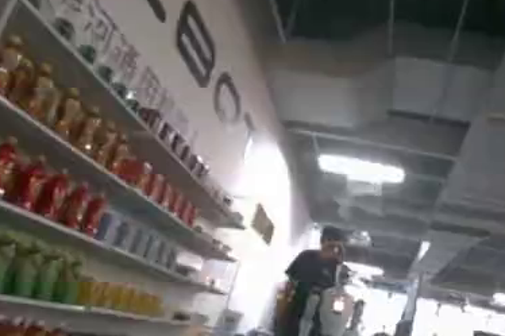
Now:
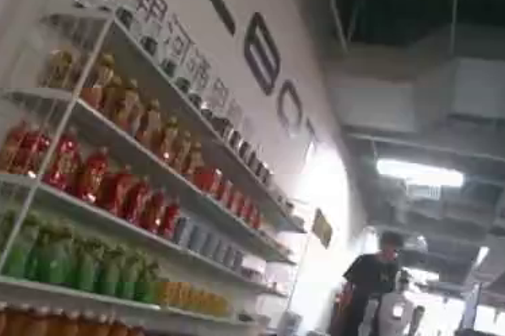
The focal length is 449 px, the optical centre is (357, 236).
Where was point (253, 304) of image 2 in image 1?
[189, 302]
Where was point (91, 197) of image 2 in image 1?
out of view
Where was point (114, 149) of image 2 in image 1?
[24, 139]
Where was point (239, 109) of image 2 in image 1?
[171, 101]
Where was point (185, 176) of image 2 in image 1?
[110, 169]
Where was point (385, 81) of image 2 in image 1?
[324, 76]
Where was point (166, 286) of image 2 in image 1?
[91, 286]
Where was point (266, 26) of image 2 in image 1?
[200, 15]
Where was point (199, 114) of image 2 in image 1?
[123, 103]
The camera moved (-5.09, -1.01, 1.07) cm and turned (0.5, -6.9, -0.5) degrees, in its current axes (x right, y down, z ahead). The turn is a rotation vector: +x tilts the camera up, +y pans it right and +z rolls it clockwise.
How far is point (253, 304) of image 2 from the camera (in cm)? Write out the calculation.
Same point in image 1: (189, 302)
Lens distortion: small
Without the rotation = (189, 302) rotated by (-0.5, 6.9, 0.5) degrees = (248, 302)
Shift in x = 248 - 253 = -5 px, too small to triangulate
Depth by eye ≈ 416.4 cm
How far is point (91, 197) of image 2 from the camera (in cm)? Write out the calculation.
Same point in image 1: out of view, so can't triangulate
Depth by eye ≈ 170.2 cm
